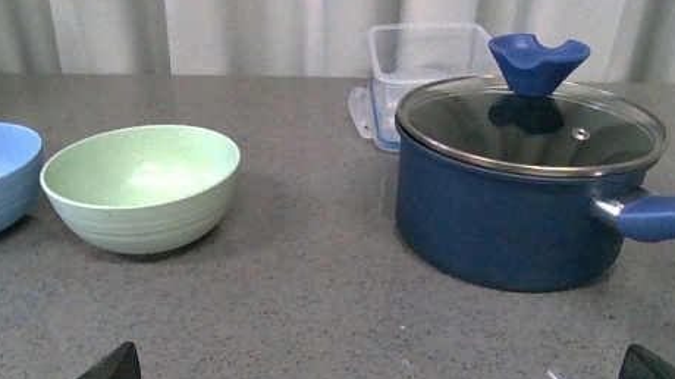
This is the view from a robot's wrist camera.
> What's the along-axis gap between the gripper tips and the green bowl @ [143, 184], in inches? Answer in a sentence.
To be level with the green bowl @ [143, 184], the gripper must still advance 13 inches.
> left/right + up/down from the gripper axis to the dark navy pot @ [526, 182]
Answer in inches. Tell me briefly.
Go 4 inches to the right and 3 inches down.
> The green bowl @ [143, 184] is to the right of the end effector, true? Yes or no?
No
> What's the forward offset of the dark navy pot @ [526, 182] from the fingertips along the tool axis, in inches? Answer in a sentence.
The along-axis distance from the fingertips to the dark navy pot @ [526, 182] works out to 8 inches.
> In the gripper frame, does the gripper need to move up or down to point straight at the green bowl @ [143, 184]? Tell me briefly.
It's down.
